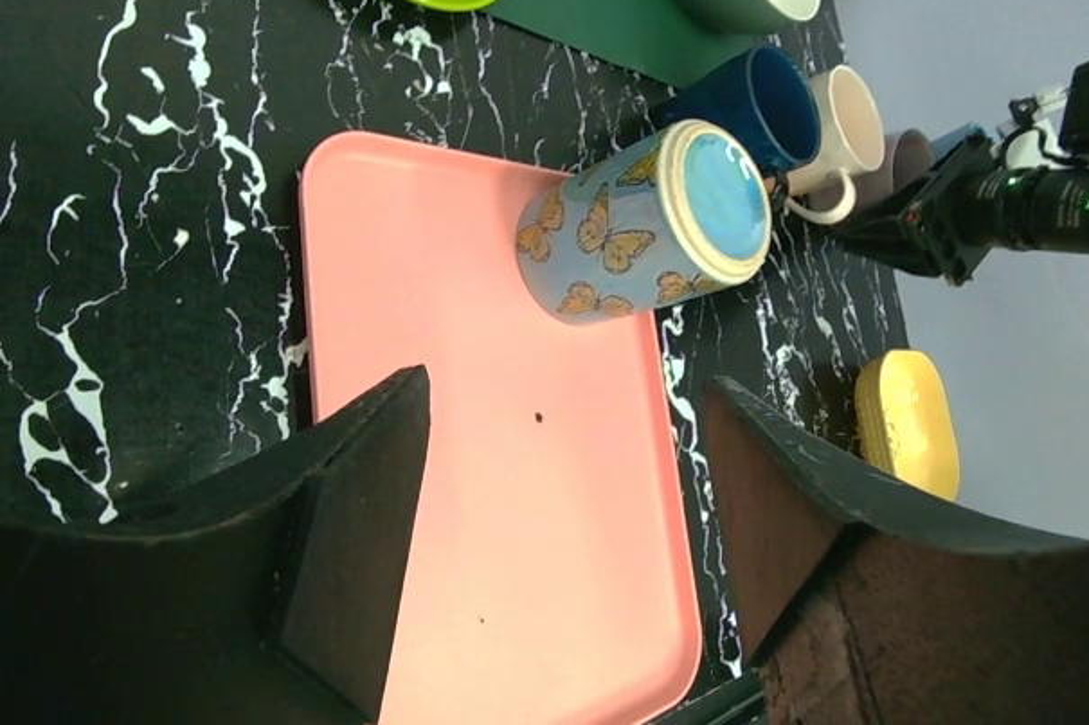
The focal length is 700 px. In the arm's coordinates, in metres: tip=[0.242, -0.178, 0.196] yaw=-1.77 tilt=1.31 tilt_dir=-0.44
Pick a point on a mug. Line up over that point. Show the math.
Mug: at (661, 225)
Spot straight below the gripper: (260, 461)
Error right in the image ≈ 0.123 m
Error up in the image ≈ 0.108 m
Image right, in the arm's axes = (cos(yaw), sin(yaw)) = (cos(-1.77), sin(-1.77)) = (-0.198, -0.980)
Image up, in the arm's axes = (-sin(yaw), cos(yaw)) = (0.980, -0.198)
Move = error right · image right + error up · image up = 0.123 · (-0.198, -0.980) + 0.108 · (0.980, -0.198) = (0.081, -0.142) m
New position = tip + move = (0.242, -0.178) + (0.081, -0.142) = (0.323, -0.320) m
Distance to move = √(0.081² + (-0.142)²) = 0.163 m
Lined up before moving (within 0.02 m)? 0.163 ≥ 0.02, so no
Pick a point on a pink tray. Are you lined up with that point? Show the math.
Pink tray: at (549, 603)
Spot straight below the gripper: (260, 461)
Error right in the image ≈ 0.152 m
Error up in the image ≈ -0.057 m
Image right, in the arm's axes = (cos(yaw), sin(yaw)) = (cos(-1.77), sin(-1.77)) = (-0.198, -0.980)
Image up, in the arm's axes = (-sin(yaw), cos(yaw)) = (0.980, -0.198)
Move = error right · image right + error up · image up = 0.152 · (-0.198, -0.980) + (-0.057) · (0.980, -0.198) = (-0.086, -0.138) m
New position = tip + move = (0.242, -0.178) + (-0.086, -0.138) = (0.156, -0.316) m
Distance to move = √((-0.086)² + (-0.138)²) = 0.163 m
Lined up (within 0.02 m)? 0.163 ≥ 0.02, so no
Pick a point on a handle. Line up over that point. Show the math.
Handle: at (841, 211)
Spot straight below the gripper: (260, 461)
Error right in the image ≈ 0.370 m
Error up in the image ≈ 0.215 m
Image right, in the arm's axes = (cos(yaw), sin(yaw)) = (cos(-1.77), sin(-1.77)) = (-0.198, -0.980)
Image up, in the arm's axes = (-sin(yaw), cos(yaw)) = (0.980, -0.198)
Move = error right · image right + error up · image up = 0.370 · (-0.198, -0.980) + 0.215 · (0.980, -0.198) = (0.137, -0.405) m
New position = tip + move = (0.242, -0.178) + (0.137, -0.405) = (0.379, -0.583) m
Distance to move = √(0.137² + (-0.405)²) = 0.428 m
Lined up before moving (within 0.02 m)? 0.428 ≥ 0.02, so no
